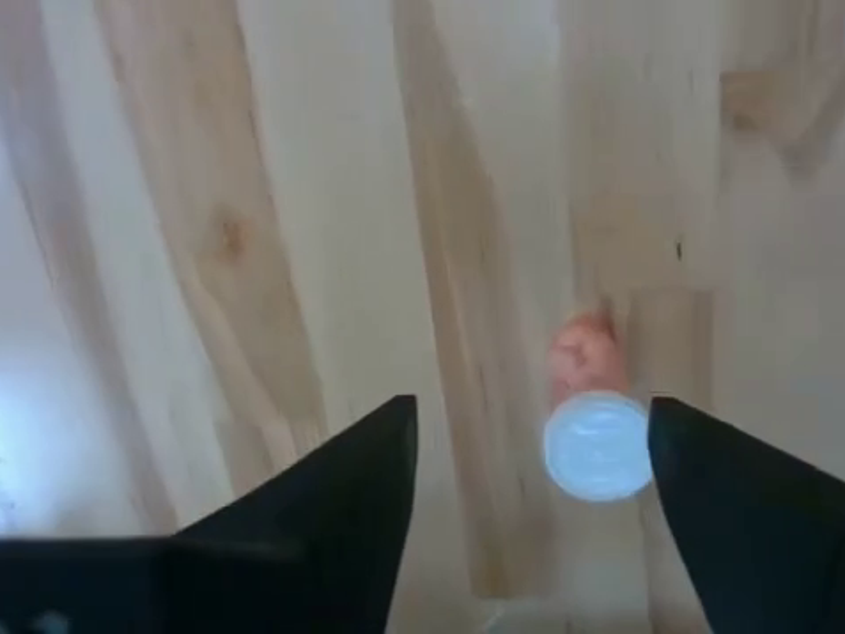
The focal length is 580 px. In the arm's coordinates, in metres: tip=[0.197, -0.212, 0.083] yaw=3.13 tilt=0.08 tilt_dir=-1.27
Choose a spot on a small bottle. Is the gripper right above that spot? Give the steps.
Small bottle: pixel (597, 463)
Where the gripper would land: (521, 311)
Gap right in the image ~ 0.016 m
Gap up in the image ~ -0.023 m
Image right, in the arm's axes = (cos(yaw), sin(yaw)) = (cos(3.13), sin(3.13)) = (-1.000, 0.012)
Image up, in the arm's axes = (-sin(yaw), cos(yaw)) = (-0.012, -1.000)
Move = gap right * image right + gap up * image up = 0.016 * (-1.000, 0.012) + (-0.023) * (-0.012, -1.000) = (-0.016, 0.023) m
Target = tip + move = (0.197, -0.212) + (-0.016, 0.023) = (0.181, -0.189) m
Length of the move = sqrt((-0.016)**2 + 0.023**2) = 0.028 m
Lined up (within 0.02 m)? 0.028 >= 0.02, so no
